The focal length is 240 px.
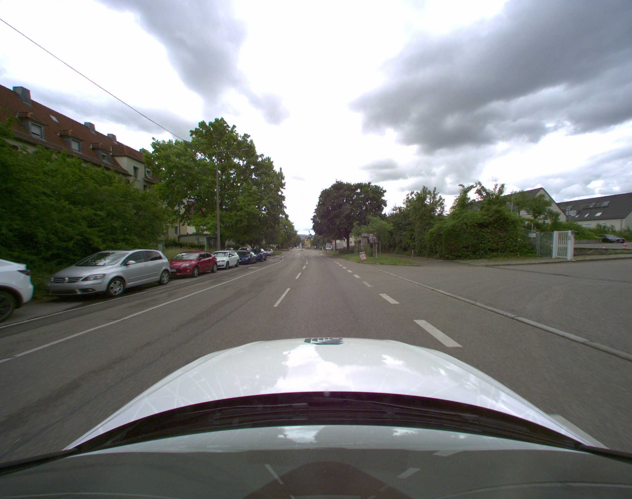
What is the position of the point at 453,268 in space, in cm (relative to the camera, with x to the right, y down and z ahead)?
(885, 131, 1573)

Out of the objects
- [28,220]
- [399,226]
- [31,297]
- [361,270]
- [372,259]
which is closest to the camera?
[31,297]

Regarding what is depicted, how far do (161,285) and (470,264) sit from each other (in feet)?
61.9

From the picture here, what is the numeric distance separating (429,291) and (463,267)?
970cm

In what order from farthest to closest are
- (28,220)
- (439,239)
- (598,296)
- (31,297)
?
(439,239)
(28,220)
(598,296)
(31,297)

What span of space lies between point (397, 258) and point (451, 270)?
11.3 m

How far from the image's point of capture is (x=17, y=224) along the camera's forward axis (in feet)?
24.4

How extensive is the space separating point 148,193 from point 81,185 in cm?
288

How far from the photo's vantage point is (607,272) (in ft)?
36.4

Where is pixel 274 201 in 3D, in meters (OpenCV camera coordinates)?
(-6.70, -6.69, 34.38)

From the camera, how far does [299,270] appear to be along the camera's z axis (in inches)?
664

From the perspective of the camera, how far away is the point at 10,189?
7416mm

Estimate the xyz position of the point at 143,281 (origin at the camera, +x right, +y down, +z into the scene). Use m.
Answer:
(-6.89, 1.26, 9.22)

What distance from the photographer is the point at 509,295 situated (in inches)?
276

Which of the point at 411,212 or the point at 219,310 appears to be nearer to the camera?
the point at 219,310

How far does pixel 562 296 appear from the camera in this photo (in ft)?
21.5

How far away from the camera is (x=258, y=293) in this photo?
8.66 m

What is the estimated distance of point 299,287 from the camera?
9.59 meters

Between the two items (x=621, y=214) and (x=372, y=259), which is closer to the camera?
(x=372, y=259)

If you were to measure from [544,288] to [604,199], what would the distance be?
85.1 meters

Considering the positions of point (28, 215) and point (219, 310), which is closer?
point (219, 310)

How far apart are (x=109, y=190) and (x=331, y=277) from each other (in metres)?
12.3

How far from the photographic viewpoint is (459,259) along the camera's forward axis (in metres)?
19.9
